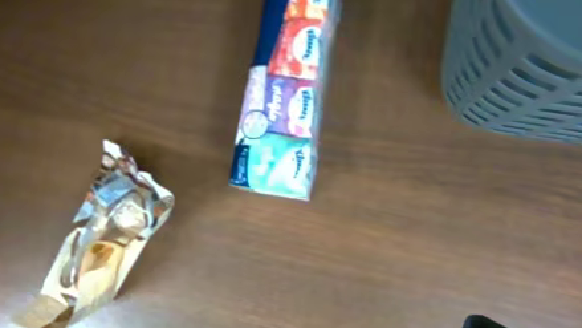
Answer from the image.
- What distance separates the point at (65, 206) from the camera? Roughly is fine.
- 464 mm.
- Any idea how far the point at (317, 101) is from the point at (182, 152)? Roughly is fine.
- 157 mm.
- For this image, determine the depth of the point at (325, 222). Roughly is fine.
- 437 mm.
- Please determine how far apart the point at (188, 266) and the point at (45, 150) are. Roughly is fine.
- 221 mm.
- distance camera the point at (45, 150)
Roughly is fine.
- 476 mm.
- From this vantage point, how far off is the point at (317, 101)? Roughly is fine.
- 410 mm.
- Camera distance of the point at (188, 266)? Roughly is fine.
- 442 mm.
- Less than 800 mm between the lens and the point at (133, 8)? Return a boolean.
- True
